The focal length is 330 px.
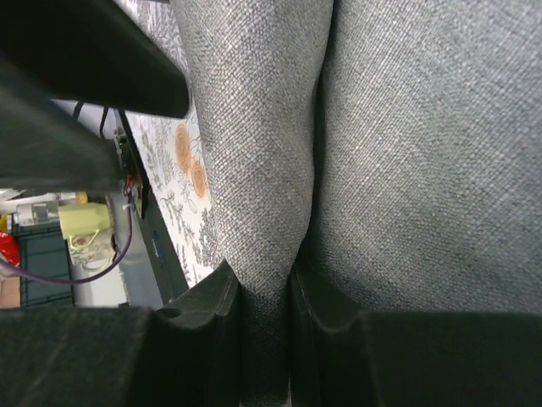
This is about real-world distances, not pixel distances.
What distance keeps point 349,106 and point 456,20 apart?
1.46 inches

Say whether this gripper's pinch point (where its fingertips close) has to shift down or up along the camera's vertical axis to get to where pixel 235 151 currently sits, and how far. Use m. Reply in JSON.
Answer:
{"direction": "up", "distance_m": 0.035}

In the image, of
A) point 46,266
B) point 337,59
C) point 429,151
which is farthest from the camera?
point 46,266

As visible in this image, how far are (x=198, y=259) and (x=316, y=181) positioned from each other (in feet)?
0.59

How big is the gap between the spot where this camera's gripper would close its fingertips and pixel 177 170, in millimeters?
179

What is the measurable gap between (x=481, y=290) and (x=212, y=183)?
0.08 m

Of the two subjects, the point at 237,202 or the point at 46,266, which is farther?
the point at 46,266

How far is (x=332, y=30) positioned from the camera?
109 millimetres

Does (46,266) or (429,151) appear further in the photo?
(46,266)

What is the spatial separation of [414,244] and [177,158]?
0.785ft

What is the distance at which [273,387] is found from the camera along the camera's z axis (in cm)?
10.5

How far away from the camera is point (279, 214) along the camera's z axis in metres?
0.10

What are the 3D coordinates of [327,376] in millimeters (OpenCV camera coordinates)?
(8, 25, 49)

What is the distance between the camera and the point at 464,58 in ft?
0.26

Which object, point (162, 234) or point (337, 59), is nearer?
point (337, 59)

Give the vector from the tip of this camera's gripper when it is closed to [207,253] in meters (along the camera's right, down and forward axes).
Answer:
(-0.048, 0.017, 0.108)

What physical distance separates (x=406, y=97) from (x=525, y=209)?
0.137 feet

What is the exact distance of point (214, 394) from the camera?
0.06 m

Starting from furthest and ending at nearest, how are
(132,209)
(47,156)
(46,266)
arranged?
(46,266), (132,209), (47,156)

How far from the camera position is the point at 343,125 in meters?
0.11

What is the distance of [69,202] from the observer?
2.909ft

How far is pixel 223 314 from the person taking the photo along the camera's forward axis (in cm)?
7.1

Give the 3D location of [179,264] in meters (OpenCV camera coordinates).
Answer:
(-0.092, 0.058, 0.333)

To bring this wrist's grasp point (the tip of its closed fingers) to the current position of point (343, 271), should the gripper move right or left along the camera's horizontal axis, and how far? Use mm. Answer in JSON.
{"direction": "right", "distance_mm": 27}

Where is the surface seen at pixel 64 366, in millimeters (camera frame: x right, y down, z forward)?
(-20, 15, 31)

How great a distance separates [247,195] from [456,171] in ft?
0.18

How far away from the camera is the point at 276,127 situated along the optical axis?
9.3cm
